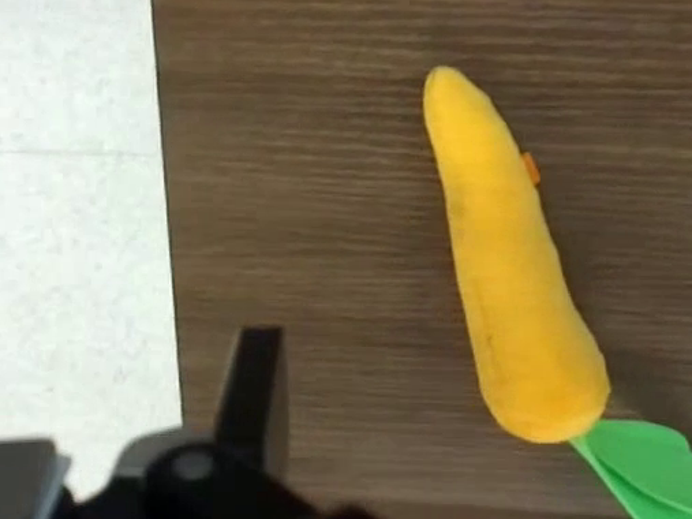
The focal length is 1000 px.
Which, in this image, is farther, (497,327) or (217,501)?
(497,327)

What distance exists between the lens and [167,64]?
0.32 m

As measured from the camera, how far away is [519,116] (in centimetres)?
30.4

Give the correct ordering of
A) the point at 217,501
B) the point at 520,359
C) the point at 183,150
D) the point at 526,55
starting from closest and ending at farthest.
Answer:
the point at 217,501
the point at 520,359
the point at 526,55
the point at 183,150

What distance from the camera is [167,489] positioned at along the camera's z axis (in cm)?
11.0

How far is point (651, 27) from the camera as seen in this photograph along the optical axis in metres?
0.29

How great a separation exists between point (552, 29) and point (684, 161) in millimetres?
57

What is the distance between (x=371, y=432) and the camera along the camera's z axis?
1.147 ft

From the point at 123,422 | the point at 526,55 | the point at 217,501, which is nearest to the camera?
the point at 217,501

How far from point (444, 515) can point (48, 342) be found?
3.143 ft

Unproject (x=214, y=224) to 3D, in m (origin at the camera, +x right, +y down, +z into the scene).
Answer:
(-0.043, -0.012, 0.335)

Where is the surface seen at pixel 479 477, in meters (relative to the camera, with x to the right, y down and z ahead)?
(0.047, 0.076, 0.347)

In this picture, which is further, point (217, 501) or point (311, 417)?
point (311, 417)

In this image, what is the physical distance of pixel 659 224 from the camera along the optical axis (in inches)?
12.06

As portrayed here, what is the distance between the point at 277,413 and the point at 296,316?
20.1 centimetres

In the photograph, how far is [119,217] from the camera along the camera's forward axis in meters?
1.16

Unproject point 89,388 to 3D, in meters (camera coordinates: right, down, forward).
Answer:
(-0.312, 0.157, 1.238)

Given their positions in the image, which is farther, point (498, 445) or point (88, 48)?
point (88, 48)

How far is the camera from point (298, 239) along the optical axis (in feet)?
1.09

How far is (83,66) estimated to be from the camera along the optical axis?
1.10 metres

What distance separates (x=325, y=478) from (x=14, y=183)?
90.6cm

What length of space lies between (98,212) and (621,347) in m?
0.92

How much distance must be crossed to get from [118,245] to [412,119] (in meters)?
0.90
